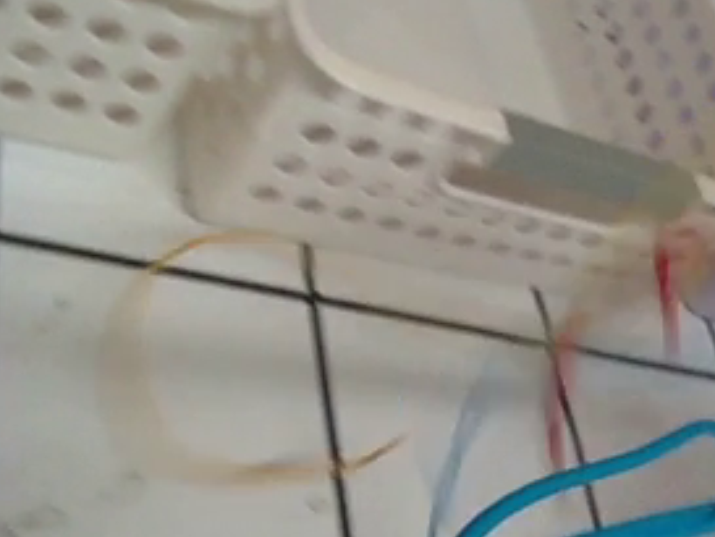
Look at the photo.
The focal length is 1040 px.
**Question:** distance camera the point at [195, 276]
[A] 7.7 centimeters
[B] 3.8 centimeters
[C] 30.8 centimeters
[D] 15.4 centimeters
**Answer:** C

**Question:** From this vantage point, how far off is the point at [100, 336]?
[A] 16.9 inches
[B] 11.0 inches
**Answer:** B

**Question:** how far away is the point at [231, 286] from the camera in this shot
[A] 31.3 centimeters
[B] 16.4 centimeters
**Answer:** A

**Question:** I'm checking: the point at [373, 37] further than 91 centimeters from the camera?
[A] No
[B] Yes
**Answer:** A

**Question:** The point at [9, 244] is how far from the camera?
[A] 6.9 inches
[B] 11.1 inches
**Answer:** B

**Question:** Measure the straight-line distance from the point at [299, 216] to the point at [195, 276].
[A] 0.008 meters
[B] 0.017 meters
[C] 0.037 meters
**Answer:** C

